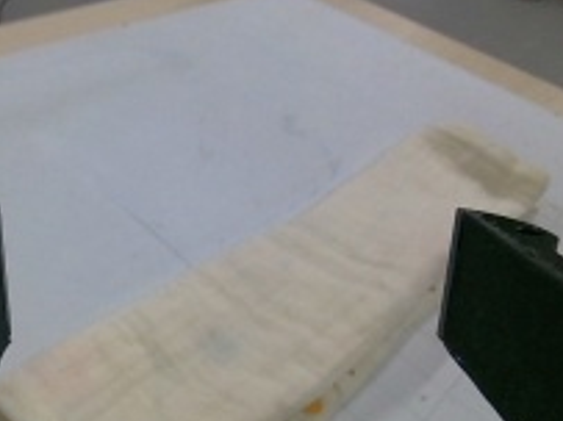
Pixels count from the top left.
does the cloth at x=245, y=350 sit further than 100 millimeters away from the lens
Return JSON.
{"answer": true}
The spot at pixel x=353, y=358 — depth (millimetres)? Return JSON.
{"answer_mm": 228}
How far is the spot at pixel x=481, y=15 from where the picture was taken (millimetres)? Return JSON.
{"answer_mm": 2672}
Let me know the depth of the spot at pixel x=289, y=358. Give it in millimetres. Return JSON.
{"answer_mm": 218}
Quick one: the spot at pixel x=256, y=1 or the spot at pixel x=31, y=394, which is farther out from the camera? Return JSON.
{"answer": "spot at pixel x=256, y=1"}
